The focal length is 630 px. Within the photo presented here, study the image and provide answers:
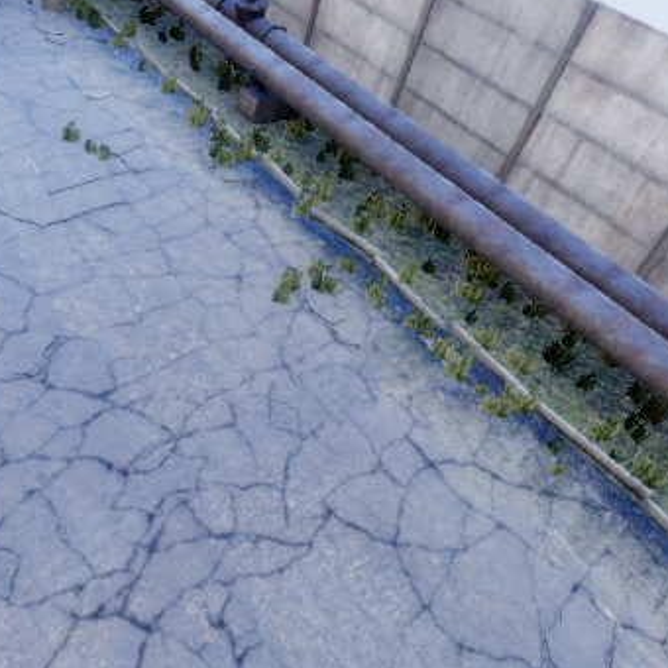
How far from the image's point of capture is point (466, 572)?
6.50m

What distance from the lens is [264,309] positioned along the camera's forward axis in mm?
8183

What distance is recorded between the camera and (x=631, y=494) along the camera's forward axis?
7.86 m

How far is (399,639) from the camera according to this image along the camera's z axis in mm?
5855

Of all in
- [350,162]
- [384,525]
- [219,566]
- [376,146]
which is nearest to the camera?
[219,566]

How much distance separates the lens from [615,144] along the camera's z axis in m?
10.1

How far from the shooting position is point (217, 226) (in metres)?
9.09

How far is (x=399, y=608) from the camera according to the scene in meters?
6.04

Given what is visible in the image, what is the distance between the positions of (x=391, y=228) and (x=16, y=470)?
674 centimetres

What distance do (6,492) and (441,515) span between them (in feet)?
13.9

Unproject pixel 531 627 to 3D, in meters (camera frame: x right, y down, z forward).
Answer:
(1.79, 2.66, 6.32)

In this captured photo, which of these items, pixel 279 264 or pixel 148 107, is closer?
pixel 279 264

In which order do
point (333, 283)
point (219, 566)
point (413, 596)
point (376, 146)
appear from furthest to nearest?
1. point (376, 146)
2. point (333, 283)
3. point (413, 596)
4. point (219, 566)

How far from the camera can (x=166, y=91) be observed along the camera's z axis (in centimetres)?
1149

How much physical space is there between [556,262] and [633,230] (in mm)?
2734

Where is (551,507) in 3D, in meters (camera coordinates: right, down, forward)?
(2.34, 1.85, 7.36)

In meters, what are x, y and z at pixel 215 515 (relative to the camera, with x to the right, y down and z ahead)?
(-1.14, 1.67, 6.08)

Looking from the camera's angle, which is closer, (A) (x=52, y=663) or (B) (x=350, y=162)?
(A) (x=52, y=663)

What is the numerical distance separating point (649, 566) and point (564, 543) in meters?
0.94

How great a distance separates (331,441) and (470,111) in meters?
7.52

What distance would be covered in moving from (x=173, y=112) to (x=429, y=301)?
5903mm

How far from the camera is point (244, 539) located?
237 inches

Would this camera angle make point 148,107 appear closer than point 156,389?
No
